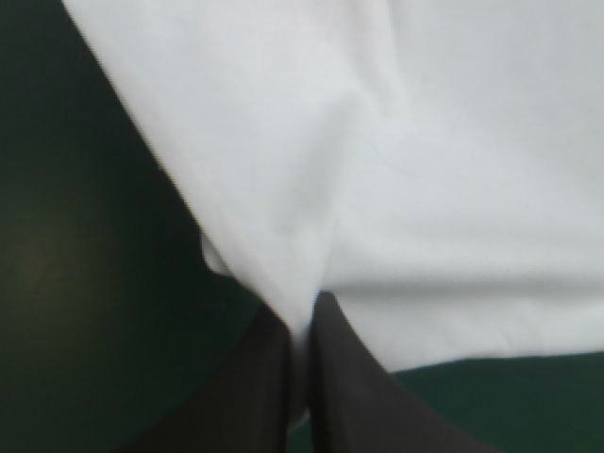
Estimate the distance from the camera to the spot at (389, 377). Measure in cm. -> The depth is 7.9 cm.
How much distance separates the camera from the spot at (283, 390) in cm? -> Its depth is about 9.2 cm.
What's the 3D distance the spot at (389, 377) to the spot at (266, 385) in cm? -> Just about 2.1 cm.
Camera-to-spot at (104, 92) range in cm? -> Approximately 19.4 cm.
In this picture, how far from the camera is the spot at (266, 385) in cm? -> It's 7.7 cm away.
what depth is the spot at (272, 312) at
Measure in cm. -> Somewhere near 10.2 cm.
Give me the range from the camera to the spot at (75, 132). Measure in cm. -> Looks like 19.4 cm.
